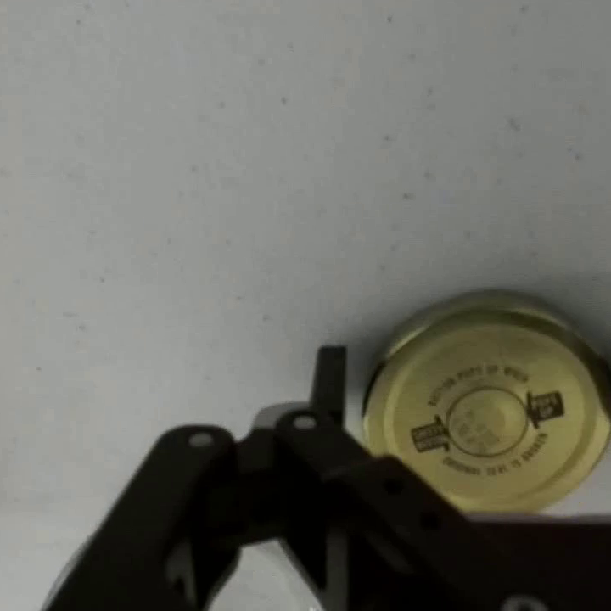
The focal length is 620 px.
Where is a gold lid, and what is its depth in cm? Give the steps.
Position in the image: (490, 397)
Edges: (396, 339), (593, 464)
Size in pixels = sqrt((593 - 396)**2 + (464 - 339)**2) = 233 px
True size ~ 6.2 cm
Depth = focal length * true size / size in pixels = 620 * 6.2 / 233 = 16.5 cm
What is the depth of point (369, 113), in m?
0.15
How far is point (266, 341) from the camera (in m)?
0.17
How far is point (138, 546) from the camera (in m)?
0.09
